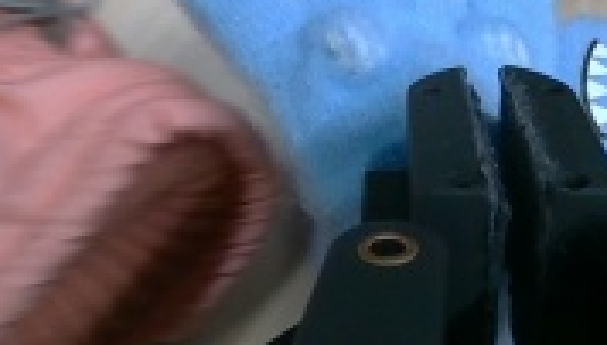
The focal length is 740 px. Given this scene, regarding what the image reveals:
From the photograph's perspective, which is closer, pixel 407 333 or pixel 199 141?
pixel 407 333

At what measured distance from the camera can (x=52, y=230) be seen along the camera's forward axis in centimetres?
11.9

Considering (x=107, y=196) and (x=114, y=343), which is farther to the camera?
(x=114, y=343)

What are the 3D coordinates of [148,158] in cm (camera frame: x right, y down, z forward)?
(-2.5, -0.3, 12.7)

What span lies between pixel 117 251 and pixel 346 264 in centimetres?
8.4

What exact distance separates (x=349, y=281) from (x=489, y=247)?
0.019m

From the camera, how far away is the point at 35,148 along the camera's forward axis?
0.126 meters

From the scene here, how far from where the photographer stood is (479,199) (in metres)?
0.078

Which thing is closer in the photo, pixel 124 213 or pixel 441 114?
pixel 441 114

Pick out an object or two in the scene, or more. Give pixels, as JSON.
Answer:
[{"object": "blue glove", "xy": [414, 25]}]

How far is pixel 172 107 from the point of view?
0.422ft

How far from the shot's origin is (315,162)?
0.125 m

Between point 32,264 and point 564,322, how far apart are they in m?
0.078

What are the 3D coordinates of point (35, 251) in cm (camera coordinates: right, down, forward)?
(-3.9, 1.1, 11.8)

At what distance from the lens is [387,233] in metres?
0.075

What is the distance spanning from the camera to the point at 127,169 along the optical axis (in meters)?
0.123

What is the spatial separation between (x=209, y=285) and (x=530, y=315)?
87 millimetres

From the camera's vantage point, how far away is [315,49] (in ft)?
0.432
